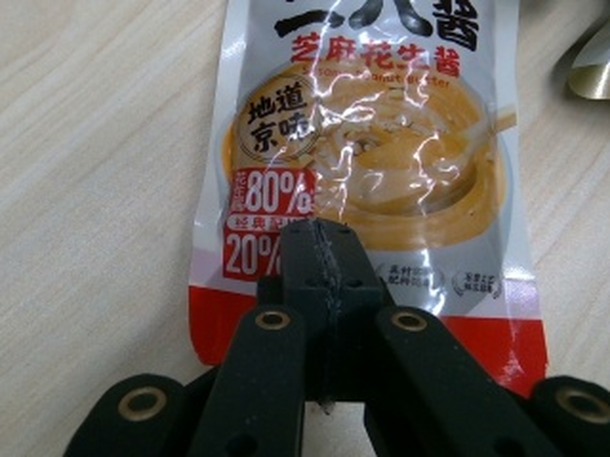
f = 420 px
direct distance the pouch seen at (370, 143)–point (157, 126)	0.06 metres
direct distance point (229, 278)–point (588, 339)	0.10 metres
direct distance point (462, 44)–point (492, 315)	0.08 metres
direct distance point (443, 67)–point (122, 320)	0.11 metres
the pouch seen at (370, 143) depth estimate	0.11 metres
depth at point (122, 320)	0.11 metres
